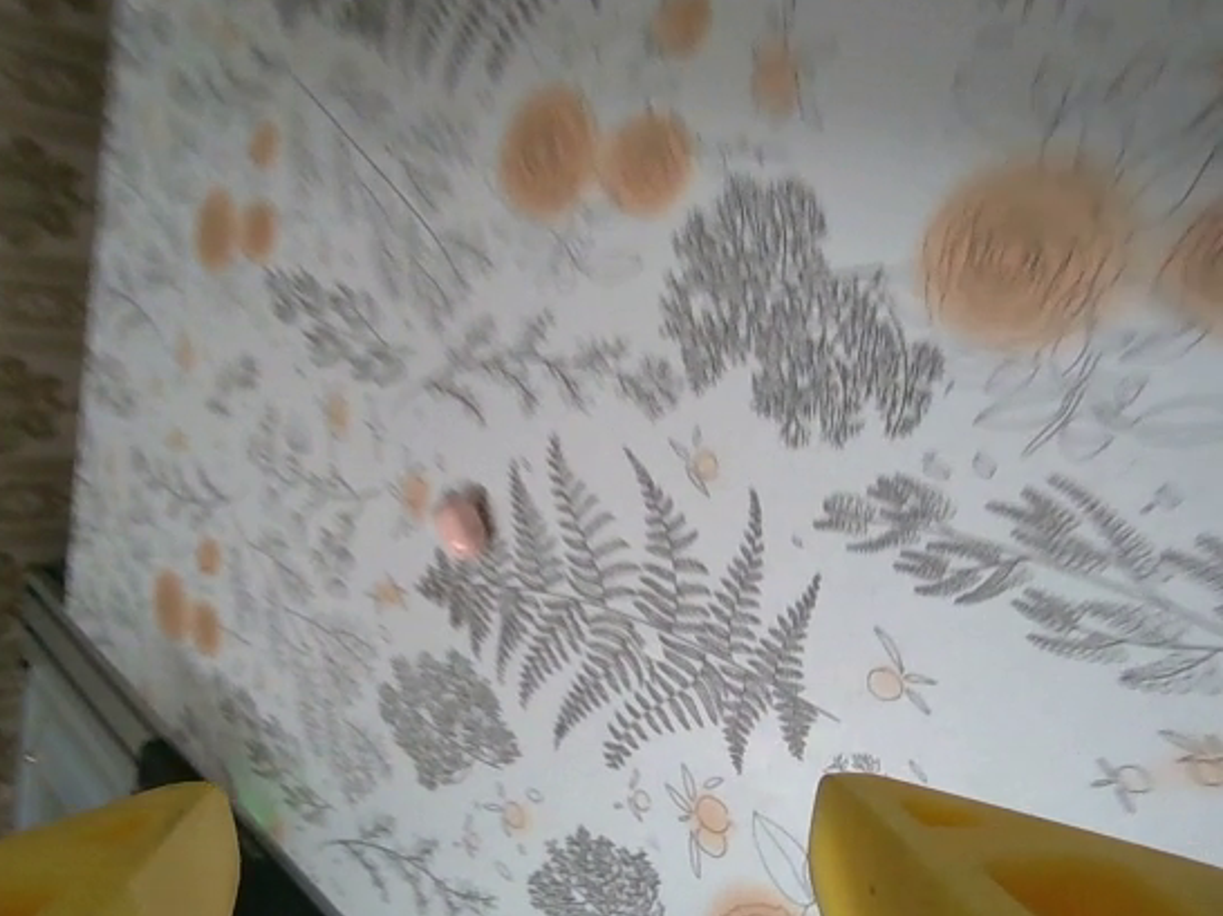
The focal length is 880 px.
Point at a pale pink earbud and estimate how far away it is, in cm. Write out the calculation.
Position in the image: (464, 529)
Edge pixels: (458, 491), (466, 557)
Span in pixels = √((466 - 458)² + (557 - 491)²) = 66 px
Physical span ≈ 2.4 cm
Distance = focal length × physical span / span in pixels = 880 × 2.4 / 66 = 32.0 cm
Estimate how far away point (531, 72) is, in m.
0.285
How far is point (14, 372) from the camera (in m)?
0.591
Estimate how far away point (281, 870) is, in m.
0.411
